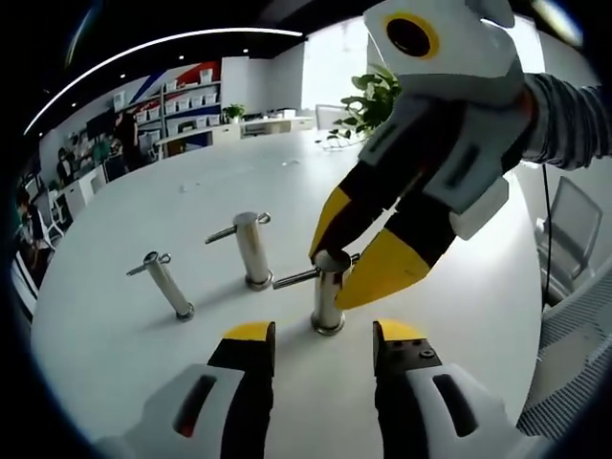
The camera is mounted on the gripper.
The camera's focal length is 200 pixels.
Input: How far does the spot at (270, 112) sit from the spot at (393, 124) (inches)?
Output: 160.7 inches
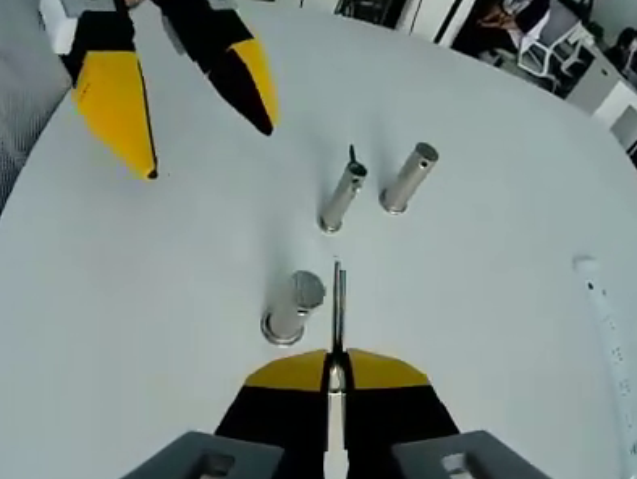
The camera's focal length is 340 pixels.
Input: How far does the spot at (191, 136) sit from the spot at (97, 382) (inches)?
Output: 8.0 inches
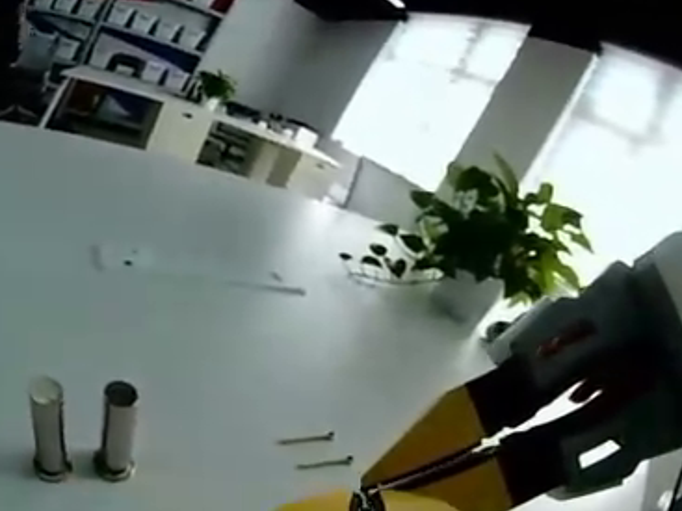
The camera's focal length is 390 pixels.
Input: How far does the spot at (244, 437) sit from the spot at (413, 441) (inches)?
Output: 7.7 inches
